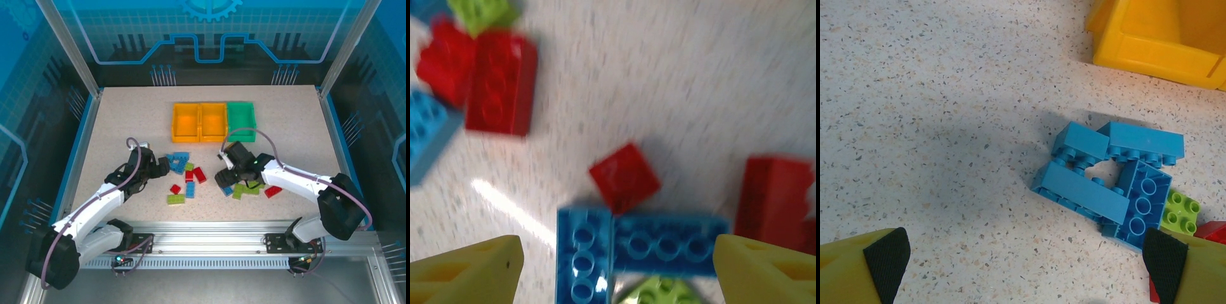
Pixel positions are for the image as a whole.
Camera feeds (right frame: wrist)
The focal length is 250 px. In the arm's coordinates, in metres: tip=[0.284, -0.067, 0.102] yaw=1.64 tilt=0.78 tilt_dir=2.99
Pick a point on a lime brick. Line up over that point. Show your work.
Lime brick: at (1180, 212)
Spot straight below the gripper: (999, 233)
Offset right in the picture ≈ 0.135 m
Offset up in the picture ≈ 0.016 m
Picture right, in the arm's axes = (cos(yaw), sin(yaw)) = (cos(1.64), sin(1.64)) = (-0.069, 0.998)
Picture up, in the arm's axes = (-sin(yaw), cos(yaw)) = (-0.998, -0.069)
Move = offset right · picture right + offset up · picture up = 0.135 · (-0.069, 0.998) + 0.016 · (-0.998, -0.069) = (-0.025, 0.134) m
Goal = tip + move = (0.284, -0.067) + (-0.025, 0.134) = (0.259, 0.067) m
Distance to move = √((-0.025)² + 0.134²) = 0.136 m
Lined up before the move (within 0.02 m)? 0.136 ≥ 0.02, so no
